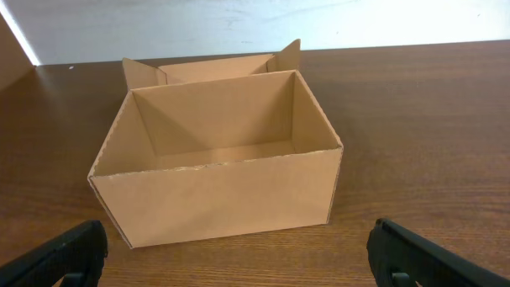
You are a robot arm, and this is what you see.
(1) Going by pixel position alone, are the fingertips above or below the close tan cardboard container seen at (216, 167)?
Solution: below
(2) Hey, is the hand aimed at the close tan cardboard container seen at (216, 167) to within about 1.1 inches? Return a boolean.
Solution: false
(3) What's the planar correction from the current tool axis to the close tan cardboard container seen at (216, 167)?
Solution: left by 0.8 inches, down by 1.6 inches
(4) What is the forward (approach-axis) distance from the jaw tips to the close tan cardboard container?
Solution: 4.1 inches
